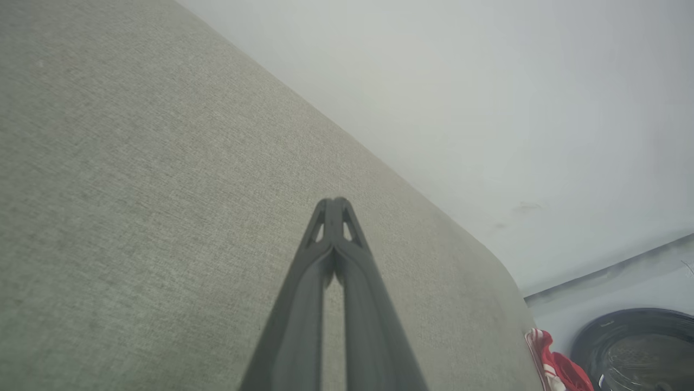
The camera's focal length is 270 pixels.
In this photo, does the surface at [229, 196] lie less than 0.1 metres from the point the shot was taken from? Return a boolean.
false

In this photo, does the surface at [426, 273] lie less than 0.22 metres from the point the shot was taken from? Return a boolean.
false

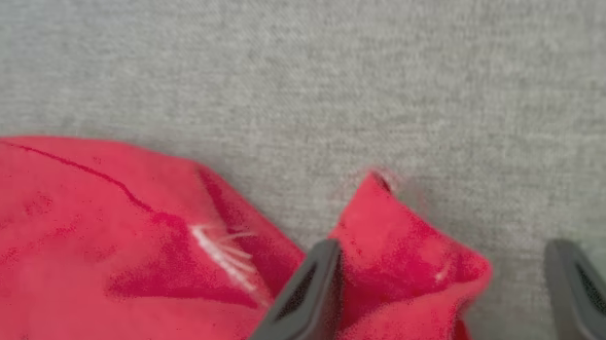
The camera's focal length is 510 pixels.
In this photo, does the surface at [208, 325] lie less than 0.17 metres from the point the shot was taken from? Return a boolean.
true

In this photo, does the surface at [34, 221] lie less than 0.11 metres from the point the shot was taken from? Return a boolean.
false

